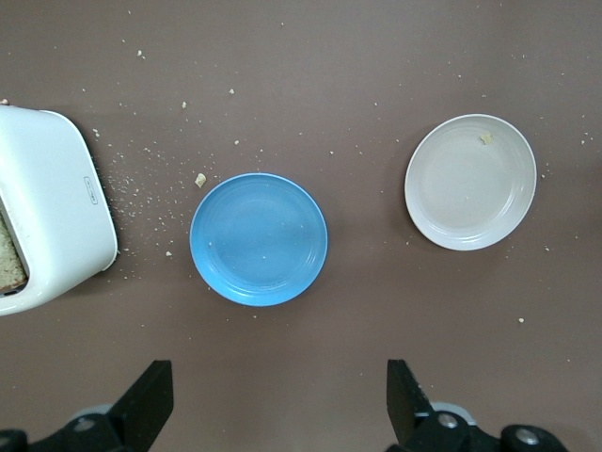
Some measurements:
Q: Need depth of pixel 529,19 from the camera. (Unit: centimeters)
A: 50.7
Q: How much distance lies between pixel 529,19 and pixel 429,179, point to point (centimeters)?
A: 25.9
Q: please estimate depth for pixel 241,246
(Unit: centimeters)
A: 54.6
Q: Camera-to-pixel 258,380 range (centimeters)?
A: 60.0
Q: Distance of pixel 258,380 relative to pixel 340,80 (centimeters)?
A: 48.4
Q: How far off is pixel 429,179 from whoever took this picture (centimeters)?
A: 53.2
